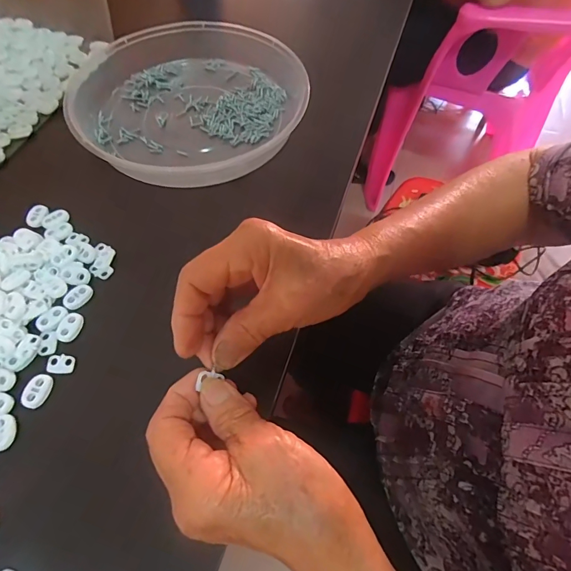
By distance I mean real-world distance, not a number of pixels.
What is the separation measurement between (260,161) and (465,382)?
257 millimetres

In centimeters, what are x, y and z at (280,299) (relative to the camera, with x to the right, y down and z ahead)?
(-0.3, 0.7, 20.5)

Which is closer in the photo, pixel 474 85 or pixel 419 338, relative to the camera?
pixel 419 338

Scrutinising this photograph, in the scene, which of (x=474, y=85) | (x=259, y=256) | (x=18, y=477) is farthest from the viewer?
(x=474, y=85)

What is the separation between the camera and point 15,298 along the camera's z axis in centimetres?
28.6

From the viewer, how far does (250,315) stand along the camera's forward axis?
0.709 feet

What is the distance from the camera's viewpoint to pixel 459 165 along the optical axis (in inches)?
63.73

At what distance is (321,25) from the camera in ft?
2.408

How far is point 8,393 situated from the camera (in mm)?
262

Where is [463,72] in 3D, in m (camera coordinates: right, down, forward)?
(0.447, -0.533, 0.973)

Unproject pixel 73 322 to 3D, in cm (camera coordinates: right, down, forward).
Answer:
(-15.9, 2.8, 29.0)

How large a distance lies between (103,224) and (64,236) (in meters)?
0.033

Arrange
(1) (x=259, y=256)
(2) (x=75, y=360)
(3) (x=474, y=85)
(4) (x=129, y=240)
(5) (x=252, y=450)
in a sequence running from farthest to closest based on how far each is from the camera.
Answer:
(3) (x=474, y=85), (4) (x=129, y=240), (2) (x=75, y=360), (1) (x=259, y=256), (5) (x=252, y=450)

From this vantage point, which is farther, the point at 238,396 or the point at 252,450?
the point at 238,396

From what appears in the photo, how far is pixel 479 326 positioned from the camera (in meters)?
0.343

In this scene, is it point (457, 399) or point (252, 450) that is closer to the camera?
point (252, 450)

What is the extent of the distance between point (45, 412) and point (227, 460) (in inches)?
6.21

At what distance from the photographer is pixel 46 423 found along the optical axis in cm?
25.8

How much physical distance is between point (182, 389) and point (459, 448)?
8.00 inches

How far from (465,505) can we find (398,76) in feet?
3.374

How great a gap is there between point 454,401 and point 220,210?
257 mm

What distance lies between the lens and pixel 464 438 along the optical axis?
0.919 ft

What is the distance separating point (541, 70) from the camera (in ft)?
3.216
